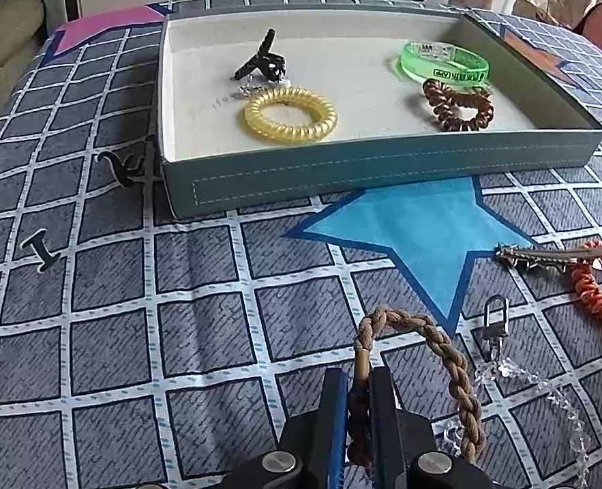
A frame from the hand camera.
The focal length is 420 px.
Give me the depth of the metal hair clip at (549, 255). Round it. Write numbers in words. nineteen centimetres
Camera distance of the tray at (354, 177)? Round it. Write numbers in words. twenty-one centimetres
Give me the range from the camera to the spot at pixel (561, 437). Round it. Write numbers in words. fourteen centimetres
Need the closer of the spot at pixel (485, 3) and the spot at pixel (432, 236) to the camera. the spot at pixel (432, 236)
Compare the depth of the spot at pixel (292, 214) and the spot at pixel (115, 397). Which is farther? the spot at pixel (292, 214)
